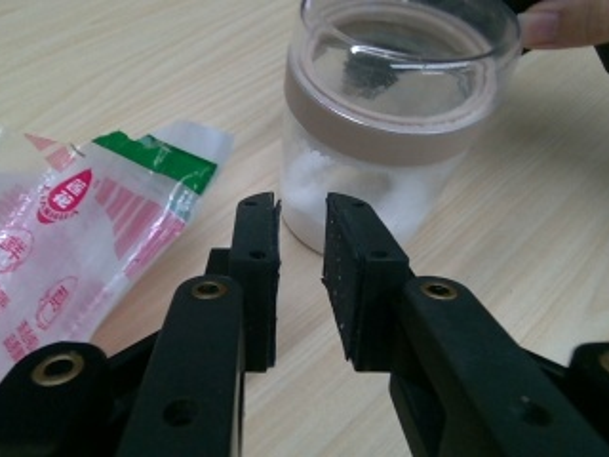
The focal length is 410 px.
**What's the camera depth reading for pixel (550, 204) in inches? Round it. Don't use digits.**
Ten inches

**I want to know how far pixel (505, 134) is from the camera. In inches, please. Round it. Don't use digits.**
Eleven inches

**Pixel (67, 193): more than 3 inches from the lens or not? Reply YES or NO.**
YES

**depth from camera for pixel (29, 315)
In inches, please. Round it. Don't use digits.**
Five inches

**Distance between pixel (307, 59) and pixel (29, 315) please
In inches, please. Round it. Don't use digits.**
Five inches

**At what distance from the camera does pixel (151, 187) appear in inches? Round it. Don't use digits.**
Six inches

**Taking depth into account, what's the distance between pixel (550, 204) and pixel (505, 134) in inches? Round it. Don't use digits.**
Two inches

